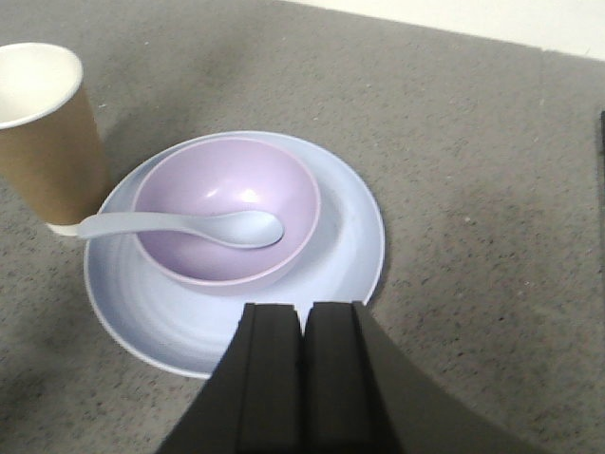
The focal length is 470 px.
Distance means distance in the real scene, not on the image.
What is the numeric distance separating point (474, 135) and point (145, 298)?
34.2cm

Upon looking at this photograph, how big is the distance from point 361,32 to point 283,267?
39.5cm

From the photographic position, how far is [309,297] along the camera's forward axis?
0.353m

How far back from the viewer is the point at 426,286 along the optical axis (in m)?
0.366

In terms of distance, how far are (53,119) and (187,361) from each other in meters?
0.178

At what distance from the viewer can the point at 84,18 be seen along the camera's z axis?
23.44 inches

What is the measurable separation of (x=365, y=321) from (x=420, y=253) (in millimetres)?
292

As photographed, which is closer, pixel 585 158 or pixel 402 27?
pixel 585 158

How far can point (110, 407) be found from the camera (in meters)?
0.313

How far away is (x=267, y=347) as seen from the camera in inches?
3.77

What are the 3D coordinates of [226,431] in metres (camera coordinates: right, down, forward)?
(-0.011, 0.030, 0.072)

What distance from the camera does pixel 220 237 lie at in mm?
363

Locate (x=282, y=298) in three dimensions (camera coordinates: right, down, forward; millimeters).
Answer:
(-15, 53, 350)

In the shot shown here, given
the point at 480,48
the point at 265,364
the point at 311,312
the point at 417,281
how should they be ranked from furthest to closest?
the point at 480,48, the point at 417,281, the point at 311,312, the point at 265,364

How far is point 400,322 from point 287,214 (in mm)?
119

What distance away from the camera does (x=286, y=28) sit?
0.588 metres

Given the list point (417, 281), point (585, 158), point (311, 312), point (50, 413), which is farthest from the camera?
point (585, 158)

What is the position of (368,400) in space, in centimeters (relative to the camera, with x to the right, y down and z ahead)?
(1.2, 3.0, 8.4)

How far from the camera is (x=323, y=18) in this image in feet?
1.979

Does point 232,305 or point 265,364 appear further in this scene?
point 232,305

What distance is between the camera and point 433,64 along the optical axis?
0.543 metres

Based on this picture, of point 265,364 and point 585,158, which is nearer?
point 265,364

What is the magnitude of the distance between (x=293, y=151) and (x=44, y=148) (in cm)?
19.7
